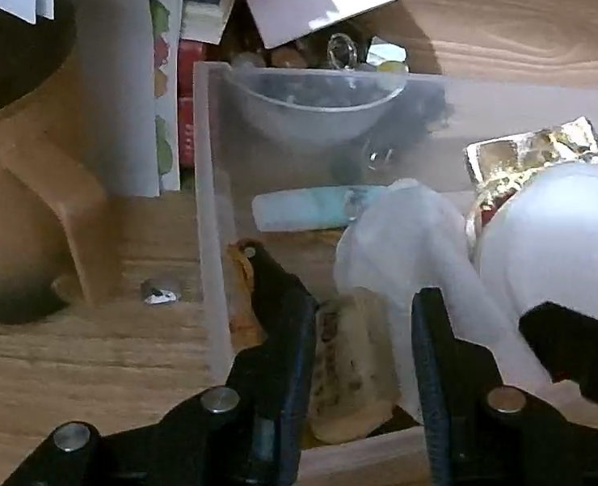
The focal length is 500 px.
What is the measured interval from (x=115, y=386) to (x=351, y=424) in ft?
0.352

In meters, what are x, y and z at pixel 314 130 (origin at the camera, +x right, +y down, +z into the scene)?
(0.007, -0.054, 0.236)

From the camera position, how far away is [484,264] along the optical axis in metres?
0.130

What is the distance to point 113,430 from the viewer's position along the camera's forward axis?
6.66 inches

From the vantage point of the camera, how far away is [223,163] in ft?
0.770

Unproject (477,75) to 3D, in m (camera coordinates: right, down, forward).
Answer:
(0.133, -0.124, 0.338)

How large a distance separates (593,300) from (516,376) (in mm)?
39

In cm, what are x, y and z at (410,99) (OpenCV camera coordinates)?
(5.3, -6.9, 22.6)

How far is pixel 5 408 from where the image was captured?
16.5 centimetres

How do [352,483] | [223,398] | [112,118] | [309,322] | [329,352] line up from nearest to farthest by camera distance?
[223,398]
[309,322]
[329,352]
[352,483]
[112,118]

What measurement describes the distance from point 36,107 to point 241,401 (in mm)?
105

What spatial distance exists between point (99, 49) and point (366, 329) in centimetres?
15.1

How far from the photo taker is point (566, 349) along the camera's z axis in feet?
0.344

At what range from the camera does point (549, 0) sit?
29.2cm

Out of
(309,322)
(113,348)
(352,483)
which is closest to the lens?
(309,322)

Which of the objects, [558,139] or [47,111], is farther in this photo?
[558,139]

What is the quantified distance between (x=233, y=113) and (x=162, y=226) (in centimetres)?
6.6

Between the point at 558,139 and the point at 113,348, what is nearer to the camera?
the point at 558,139

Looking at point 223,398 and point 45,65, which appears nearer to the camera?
point 223,398

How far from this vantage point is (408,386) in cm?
11.8

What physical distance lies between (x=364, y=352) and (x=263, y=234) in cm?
12.1

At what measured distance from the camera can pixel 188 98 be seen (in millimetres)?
215

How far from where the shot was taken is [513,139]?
0.170 metres
